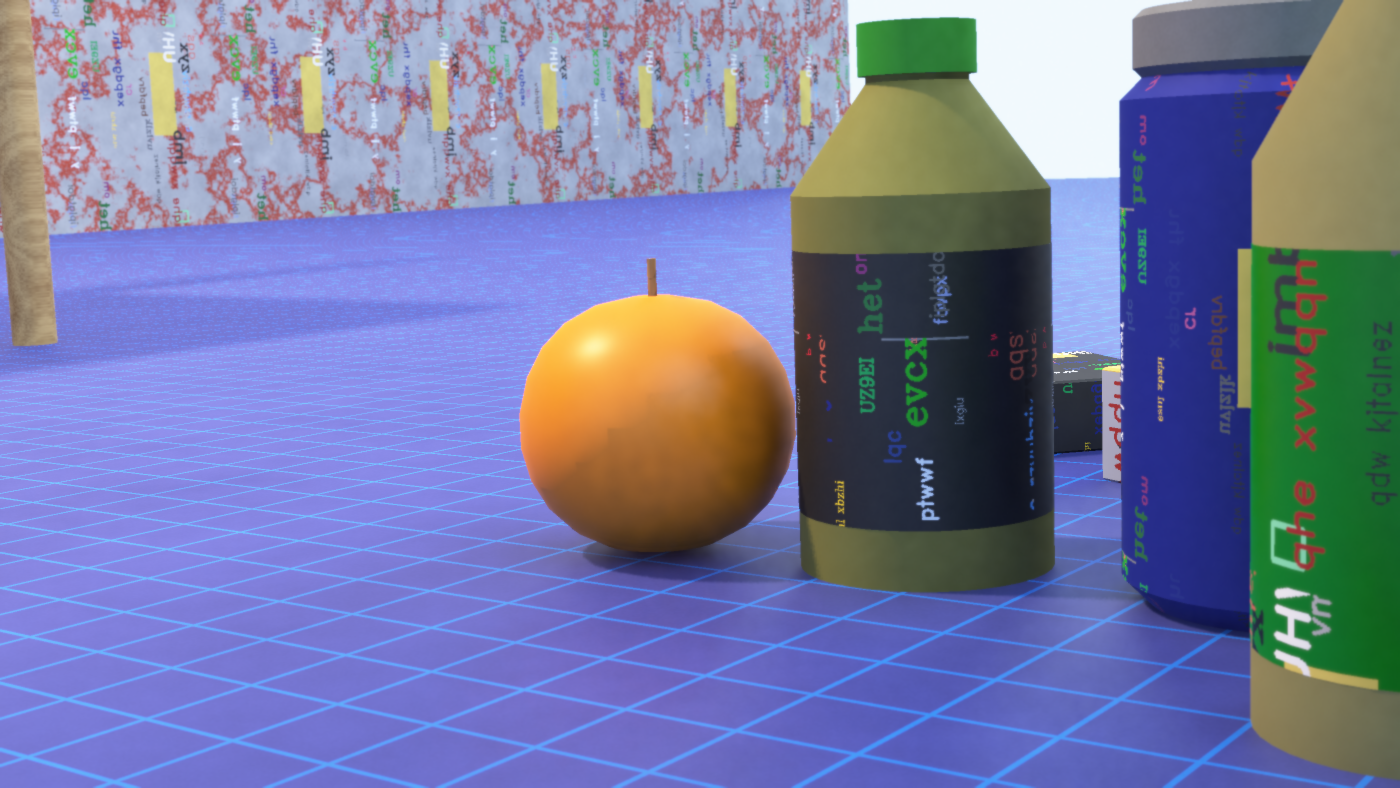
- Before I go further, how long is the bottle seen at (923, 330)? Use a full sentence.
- The longest visible dimension of the bottle seen at (923, 330) is 13.8cm.
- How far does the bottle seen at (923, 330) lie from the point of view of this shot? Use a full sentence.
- The depth of the bottle seen at (923, 330) is 43.2cm.
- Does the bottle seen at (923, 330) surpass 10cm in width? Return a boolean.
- false
